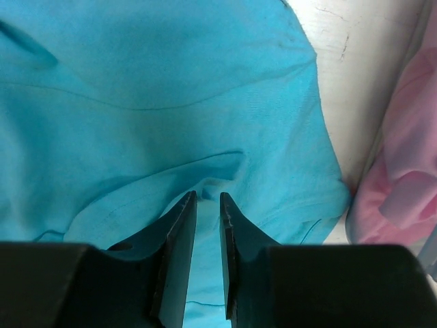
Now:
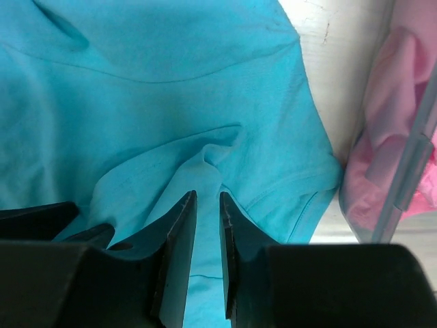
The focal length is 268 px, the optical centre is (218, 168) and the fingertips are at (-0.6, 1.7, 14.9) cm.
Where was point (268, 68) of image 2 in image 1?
[278, 91]
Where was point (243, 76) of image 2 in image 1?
[248, 99]
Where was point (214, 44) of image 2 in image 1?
[216, 65]
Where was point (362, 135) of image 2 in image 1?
[377, 161]
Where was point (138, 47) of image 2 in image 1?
[122, 68]
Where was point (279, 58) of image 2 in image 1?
[291, 79]
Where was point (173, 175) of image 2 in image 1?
[167, 206]
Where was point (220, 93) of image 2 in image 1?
[221, 118]
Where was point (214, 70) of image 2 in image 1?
[215, 94]
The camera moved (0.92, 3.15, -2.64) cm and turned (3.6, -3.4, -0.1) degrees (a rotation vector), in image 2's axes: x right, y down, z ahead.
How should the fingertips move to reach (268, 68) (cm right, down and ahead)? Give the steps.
In image 1: (278, 91)
Lens distortion: small
Corrected for the turn = (278, 91) rotated by (-3.6, 3.4, 0.1) degrees = (294, 108)
Disparity in y = 108 - 68 = 40 px
Pixels from centre = 108 - 168 = -60 px
Depth = (focal length * move down - pixels from centre * move ahead) / disparity = (268 * 3.15 - (-60) * (-2.64)) / 40 = (844.2 - 158.4) / 40 = 685.8 / 40 = 17.1 cm
Right of the camera = (x - centre x) * depth / focal length = (268 - 218) * 17.1 / 268 = 3.2 cm
Down from the camera = (y - centre y) * depth / focal length = (68 - 168) * 17.1 / 268 = -6.4 cm
Offset = (right, down, depth) - fingertips = (3.2, -6.4, 17.1) - (-0.6, 1.7, 14.9) = (3.8, -8.1, 2.2) cm
Between the fingers? no
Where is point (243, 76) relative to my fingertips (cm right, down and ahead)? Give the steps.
In image 1: (248, 99)
Lens distortion: small
Corrected for the turn = (248, 99) rotated by (-3.6, 3.4, 0.1) degrees = (264, 116)
Disparity in y = 116 - 76 = 40 px
Pixels from centre = 116 - 168 = -52 px
Depth = (focal length * move down - pixels from centre * move ahead) / disparity = (268 * 3.15 - (-52) * (-2.64)) / 40 = (844.2 - 137.28) / 40 = 706.92 / 40 = 17.7 cm
Right of the camera = (x - centre x) * depth / focal length = (243 - 218) * 17.7 / 268 = 1.7 cm
Down from the camera = (y - centre y) * depth / focal length = (76 - 168) * 17.7 / 268 = -6.1 cm
Offset = (right, down, depth) - fingertips = (1.7, -6.1, 17.7) - (-0.6, 1.7, 14.9) = (2.3, -7.8, 2.8) cm
Between the fingers? no
